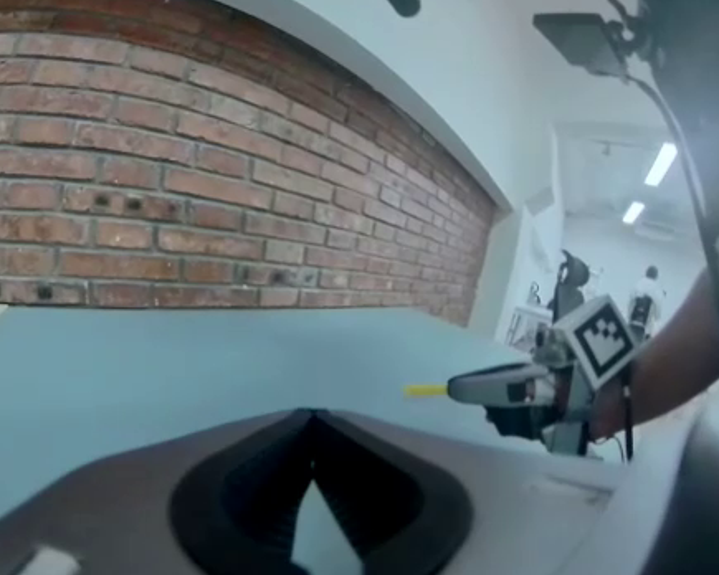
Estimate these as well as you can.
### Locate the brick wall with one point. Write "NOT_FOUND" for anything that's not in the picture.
column 139, row 207

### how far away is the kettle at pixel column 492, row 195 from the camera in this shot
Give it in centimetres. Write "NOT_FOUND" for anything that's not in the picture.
NOT_FOUND

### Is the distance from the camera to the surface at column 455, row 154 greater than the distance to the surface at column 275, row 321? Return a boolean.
true

